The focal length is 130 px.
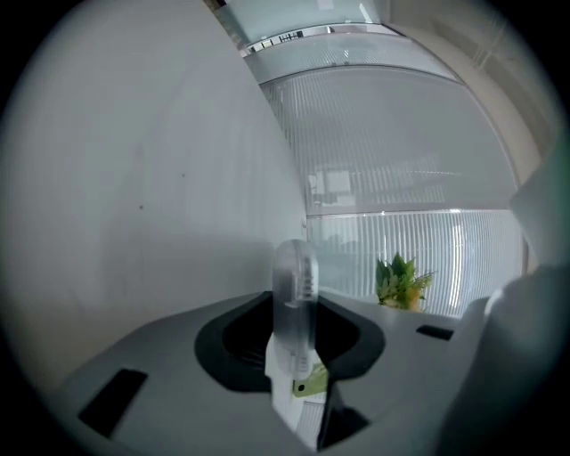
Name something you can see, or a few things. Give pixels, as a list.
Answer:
- calculator (294,276)

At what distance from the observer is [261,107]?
0.592 feet

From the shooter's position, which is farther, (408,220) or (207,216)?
(408,220)

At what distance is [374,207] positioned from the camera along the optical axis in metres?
0.454

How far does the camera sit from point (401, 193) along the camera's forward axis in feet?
1.379

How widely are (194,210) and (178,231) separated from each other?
0.018 m

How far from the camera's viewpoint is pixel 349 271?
18.68 inches

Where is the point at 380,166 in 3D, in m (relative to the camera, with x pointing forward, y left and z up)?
(0.450, -0.382, 0.244)

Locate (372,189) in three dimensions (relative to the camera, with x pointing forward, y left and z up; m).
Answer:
(0.459, -0.337, 0.148)

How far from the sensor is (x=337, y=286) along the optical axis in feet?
1.604

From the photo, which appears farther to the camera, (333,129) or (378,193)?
(333,129)

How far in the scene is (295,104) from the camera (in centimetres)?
58.9

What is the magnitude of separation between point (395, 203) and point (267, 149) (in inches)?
19.85

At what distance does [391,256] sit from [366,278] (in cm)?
12.5

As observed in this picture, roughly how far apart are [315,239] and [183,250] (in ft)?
1.603

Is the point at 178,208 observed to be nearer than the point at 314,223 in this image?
Yes

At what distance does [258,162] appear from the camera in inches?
6.73

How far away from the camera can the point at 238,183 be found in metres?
0.125
